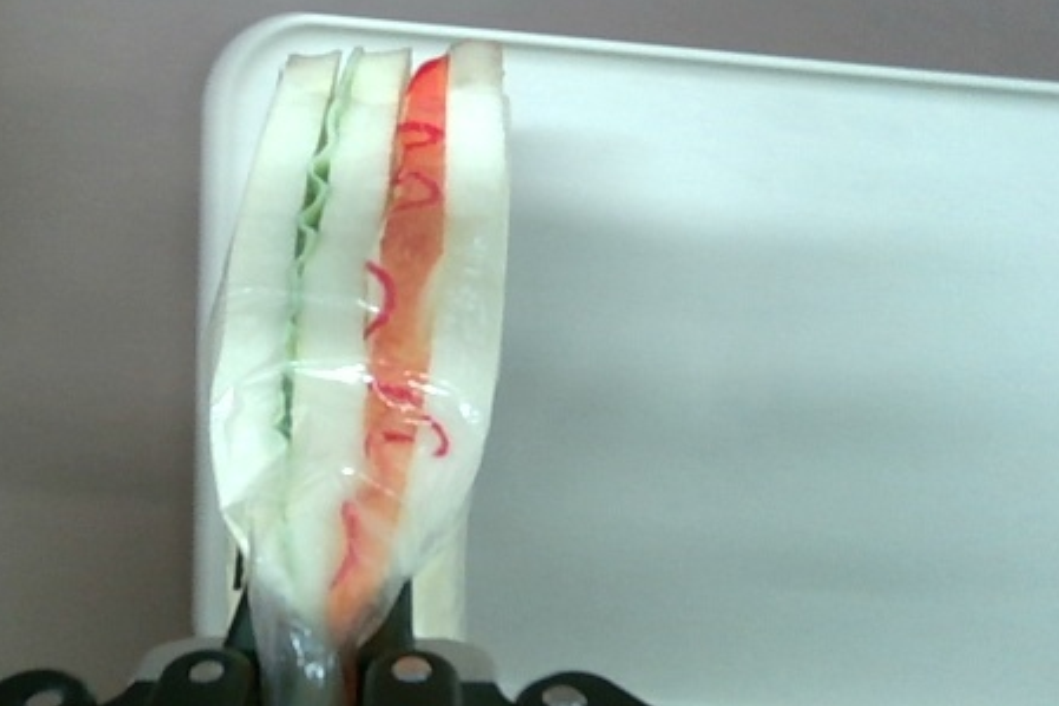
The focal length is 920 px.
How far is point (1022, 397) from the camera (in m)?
0.328
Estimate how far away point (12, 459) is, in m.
0.363
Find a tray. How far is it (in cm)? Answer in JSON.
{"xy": [814, 482], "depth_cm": 34.2}
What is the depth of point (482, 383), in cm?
15.1
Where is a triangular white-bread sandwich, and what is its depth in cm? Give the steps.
Position in the image: (354, 376)
Opposite edges: (217, 322), (496, 352)
Size in pixels = sqrt((496 - 217)^2 + (352 - 322)^2) = 281 px
Physical size: about 4.8 cm
Distance from the camera = focal length * physical size / size in pixels = 920 * 4.8 / 281 = 15.7 cm
